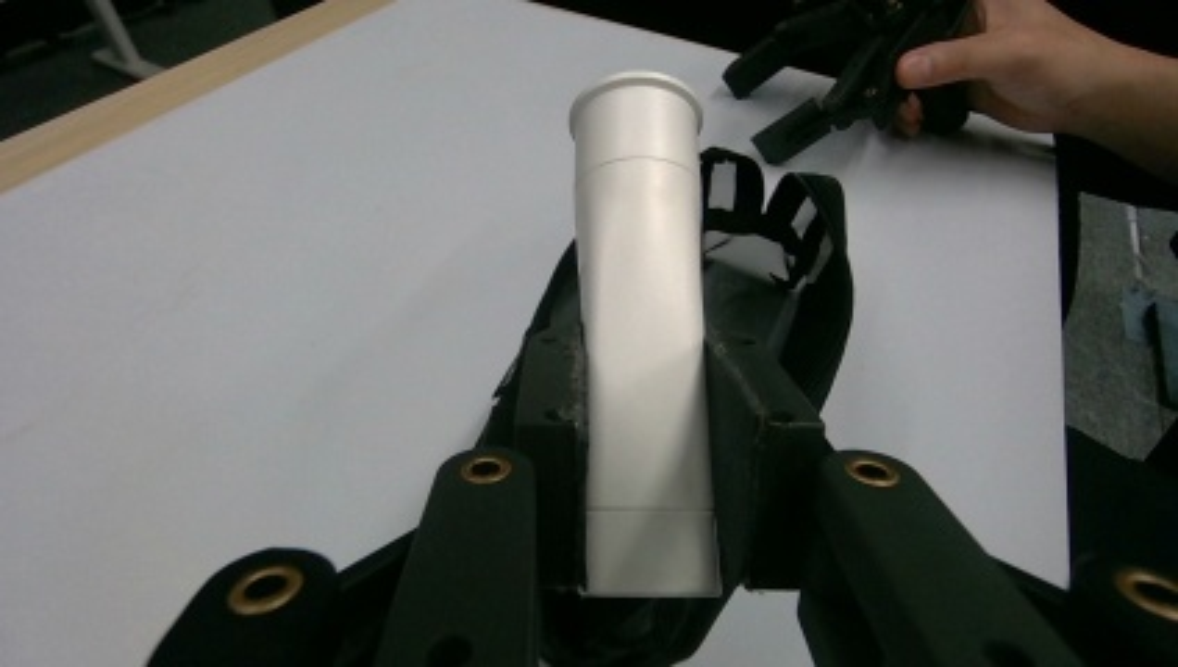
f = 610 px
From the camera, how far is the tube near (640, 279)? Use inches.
Approximately 4.2 inches
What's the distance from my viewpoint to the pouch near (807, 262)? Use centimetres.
Approximately 26.7 centimetres
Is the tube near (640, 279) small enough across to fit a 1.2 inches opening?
Yep
